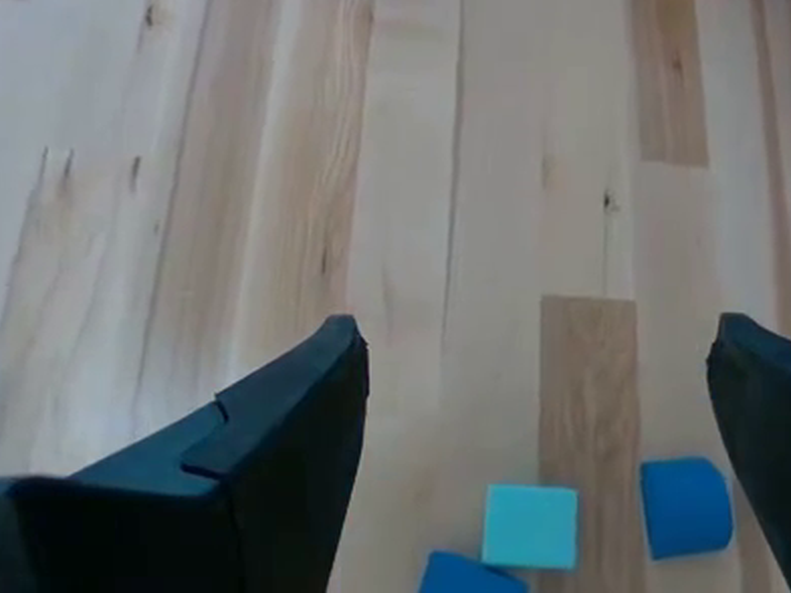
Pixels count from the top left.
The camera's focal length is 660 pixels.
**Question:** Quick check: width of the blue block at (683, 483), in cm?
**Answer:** 3.5

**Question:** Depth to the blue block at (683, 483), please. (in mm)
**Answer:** 272

